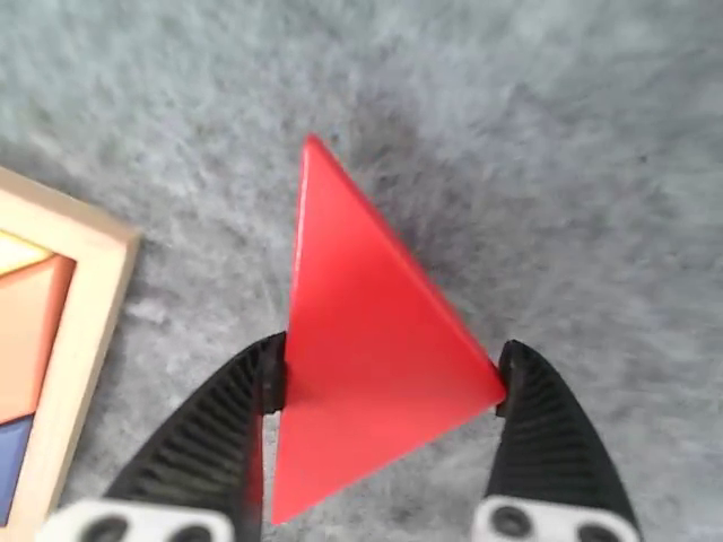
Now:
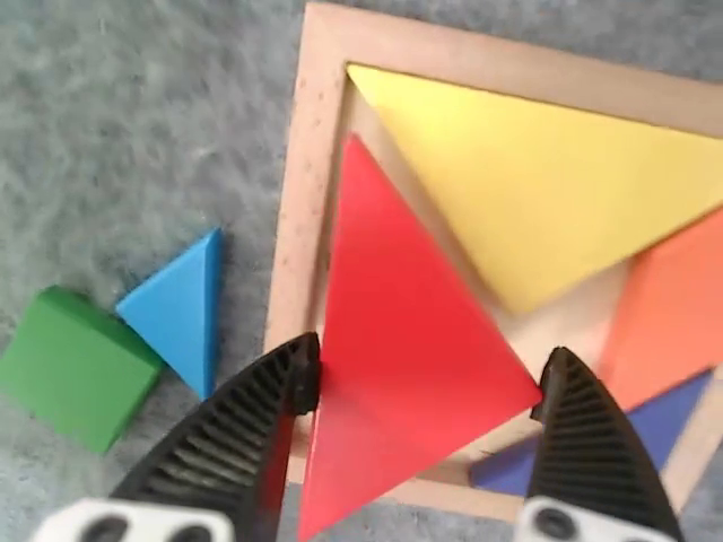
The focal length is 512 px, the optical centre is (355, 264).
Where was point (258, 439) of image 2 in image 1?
on the gripper
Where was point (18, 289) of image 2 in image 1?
out of view
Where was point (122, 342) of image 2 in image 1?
out of view
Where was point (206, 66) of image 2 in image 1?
out of view
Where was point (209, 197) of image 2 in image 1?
out of view
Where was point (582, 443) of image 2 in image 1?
on the gripper
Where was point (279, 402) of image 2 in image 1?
on the gripper
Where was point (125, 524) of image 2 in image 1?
on the gripper
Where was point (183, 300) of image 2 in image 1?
out of view
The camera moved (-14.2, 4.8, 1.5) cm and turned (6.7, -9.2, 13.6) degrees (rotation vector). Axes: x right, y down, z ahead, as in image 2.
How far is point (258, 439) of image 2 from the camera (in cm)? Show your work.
In image 1: it moves with the camera, so can't triangulate
Estimated depth: about 9.1 cm
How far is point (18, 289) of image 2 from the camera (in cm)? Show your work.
In image 1: out of view, so can't triangulate
Estimated depth: about 14.5 cm
